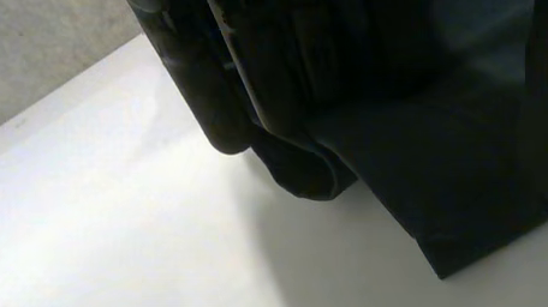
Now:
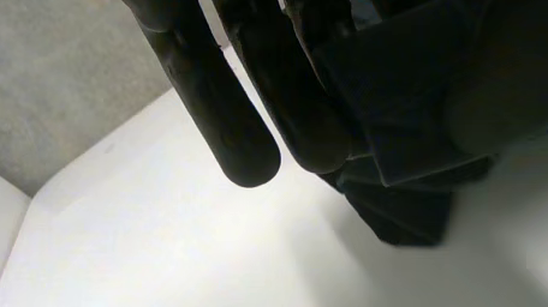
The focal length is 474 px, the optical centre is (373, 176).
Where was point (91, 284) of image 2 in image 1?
out of view
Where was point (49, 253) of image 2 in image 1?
out of view
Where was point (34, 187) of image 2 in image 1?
out of view
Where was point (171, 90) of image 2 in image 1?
[102, 60]
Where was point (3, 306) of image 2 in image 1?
out of view
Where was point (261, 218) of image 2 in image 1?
[152, 196]
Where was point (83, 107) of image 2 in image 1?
out of view
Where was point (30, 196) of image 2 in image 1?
out of view
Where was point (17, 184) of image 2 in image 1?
out of view
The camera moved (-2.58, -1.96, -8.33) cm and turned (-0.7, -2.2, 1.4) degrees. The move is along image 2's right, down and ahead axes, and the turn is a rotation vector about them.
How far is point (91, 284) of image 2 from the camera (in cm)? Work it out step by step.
Same point in image 1: out of view, so can't triangulate
Depth by eye: about 38.7 cm
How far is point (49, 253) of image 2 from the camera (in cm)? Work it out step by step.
Same point in image 1: out of view, so can't triangulate
Depth by eye: about 47.6 cm
